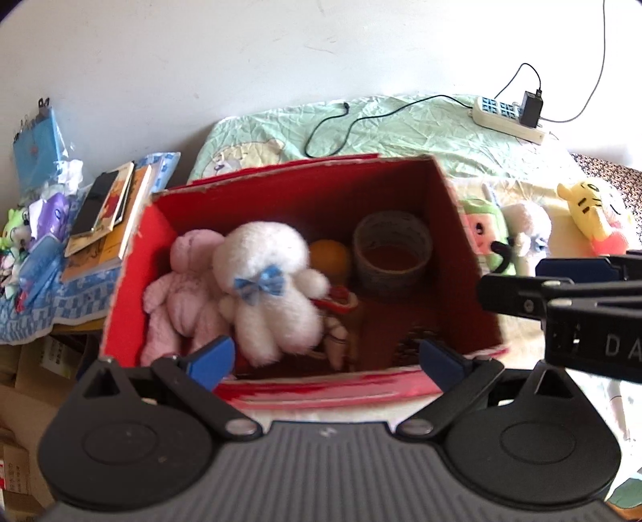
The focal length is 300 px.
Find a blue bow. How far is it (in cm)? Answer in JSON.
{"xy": [269, 289], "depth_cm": 22.6}
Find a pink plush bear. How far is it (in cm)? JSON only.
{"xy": [181, 285], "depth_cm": 24.8}
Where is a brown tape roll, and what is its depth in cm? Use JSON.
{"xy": [391, 249], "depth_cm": 35.0}
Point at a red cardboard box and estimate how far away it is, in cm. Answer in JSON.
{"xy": [458, 225], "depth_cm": 22.0}
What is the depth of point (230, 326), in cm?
23.6
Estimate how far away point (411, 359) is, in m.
0.262
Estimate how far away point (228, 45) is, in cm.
45.1
